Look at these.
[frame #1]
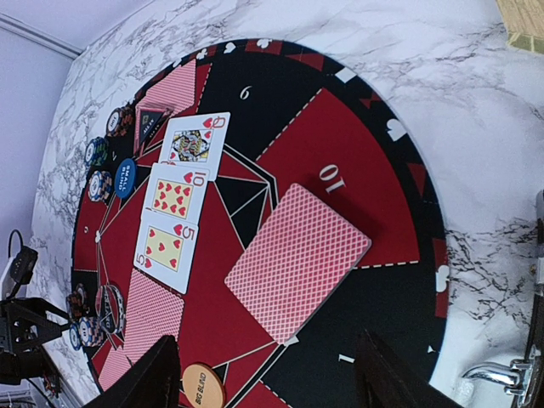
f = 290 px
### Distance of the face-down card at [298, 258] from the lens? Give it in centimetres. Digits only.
18.0

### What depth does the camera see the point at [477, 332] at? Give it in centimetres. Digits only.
12.7

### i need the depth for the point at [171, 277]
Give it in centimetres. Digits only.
25.6

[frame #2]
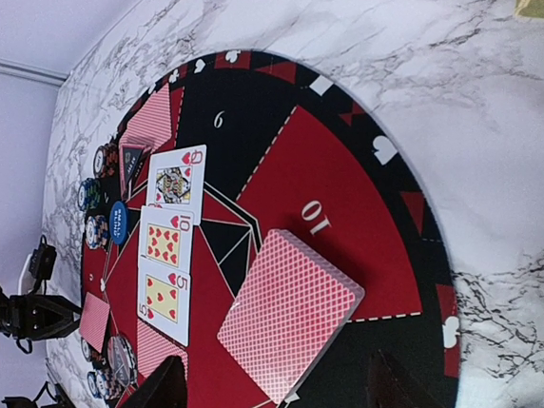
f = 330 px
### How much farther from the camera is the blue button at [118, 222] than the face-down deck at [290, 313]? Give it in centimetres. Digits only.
16.3

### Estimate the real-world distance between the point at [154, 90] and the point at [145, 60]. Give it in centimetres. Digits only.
6.9

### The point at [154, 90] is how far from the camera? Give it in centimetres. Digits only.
31.7

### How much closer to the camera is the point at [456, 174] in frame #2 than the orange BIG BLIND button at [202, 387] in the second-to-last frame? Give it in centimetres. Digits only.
7.6

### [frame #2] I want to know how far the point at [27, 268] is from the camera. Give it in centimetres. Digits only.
39.1

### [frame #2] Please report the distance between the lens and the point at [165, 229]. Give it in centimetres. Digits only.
27.8

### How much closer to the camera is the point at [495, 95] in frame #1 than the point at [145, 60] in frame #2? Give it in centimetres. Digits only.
21.0

